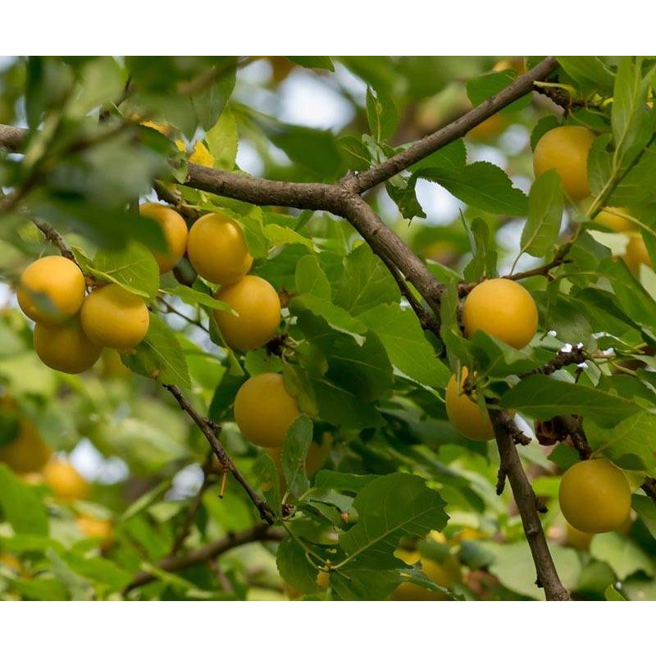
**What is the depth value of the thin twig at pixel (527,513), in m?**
0.622 m

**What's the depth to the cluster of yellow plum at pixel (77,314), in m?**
0.639 m

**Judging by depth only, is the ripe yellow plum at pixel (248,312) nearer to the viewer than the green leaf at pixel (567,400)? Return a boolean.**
false

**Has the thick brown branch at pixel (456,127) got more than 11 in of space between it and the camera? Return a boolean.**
true

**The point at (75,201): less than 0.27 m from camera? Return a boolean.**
false

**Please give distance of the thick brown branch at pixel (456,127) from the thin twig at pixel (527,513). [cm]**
15.4 cm

